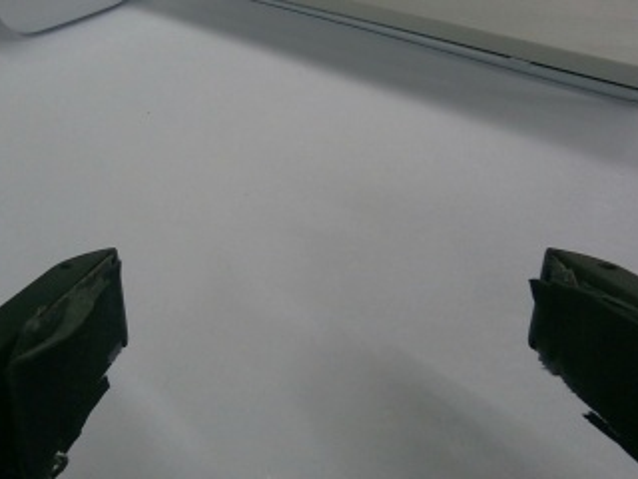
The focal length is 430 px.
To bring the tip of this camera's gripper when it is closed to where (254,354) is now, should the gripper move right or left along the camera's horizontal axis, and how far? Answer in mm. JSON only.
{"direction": "left", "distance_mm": 23}

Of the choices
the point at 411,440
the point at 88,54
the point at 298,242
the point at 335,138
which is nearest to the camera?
the point at 411,440

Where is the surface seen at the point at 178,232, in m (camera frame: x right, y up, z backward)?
(-0.061, 0.003, -0.184)

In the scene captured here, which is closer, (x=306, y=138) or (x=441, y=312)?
(x=441, y=312)

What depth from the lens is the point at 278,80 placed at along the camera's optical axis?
0.800 ft

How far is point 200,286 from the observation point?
0.546 ft

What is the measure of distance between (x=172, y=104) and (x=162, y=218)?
0.086 meters

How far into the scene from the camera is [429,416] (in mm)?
133

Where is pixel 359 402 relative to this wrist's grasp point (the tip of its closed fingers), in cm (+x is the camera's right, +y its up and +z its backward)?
(1.2, -4.4, -2.4)

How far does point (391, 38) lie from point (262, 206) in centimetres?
14.0

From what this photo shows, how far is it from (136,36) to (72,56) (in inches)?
1.81

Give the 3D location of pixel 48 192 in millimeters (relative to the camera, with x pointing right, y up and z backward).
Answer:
(-135, 23, -206)

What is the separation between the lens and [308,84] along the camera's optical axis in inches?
9.38

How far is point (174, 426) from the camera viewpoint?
136 mm

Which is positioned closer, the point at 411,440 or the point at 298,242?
the point at 411,440

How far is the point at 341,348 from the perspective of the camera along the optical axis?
147 mm

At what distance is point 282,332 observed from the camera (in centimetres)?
15.2

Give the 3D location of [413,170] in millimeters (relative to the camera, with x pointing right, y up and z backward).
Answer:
(41, 30, -193)

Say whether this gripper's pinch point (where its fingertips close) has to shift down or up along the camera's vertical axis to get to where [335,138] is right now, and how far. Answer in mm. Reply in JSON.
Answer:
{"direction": "up", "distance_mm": 55}

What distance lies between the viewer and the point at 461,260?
6.44 inches

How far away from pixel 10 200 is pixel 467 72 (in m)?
0.242

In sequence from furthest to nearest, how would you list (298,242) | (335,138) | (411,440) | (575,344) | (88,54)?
1. (88,54)
2. (335,138)
3. (298,242)
4. (411,440)
5. (575,344)

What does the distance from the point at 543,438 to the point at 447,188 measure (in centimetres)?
9.7

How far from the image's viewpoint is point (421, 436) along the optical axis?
129 mm

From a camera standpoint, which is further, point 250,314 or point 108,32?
point 108,32

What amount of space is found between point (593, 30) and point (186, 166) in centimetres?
20.3

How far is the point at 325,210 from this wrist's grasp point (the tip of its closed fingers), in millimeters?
73
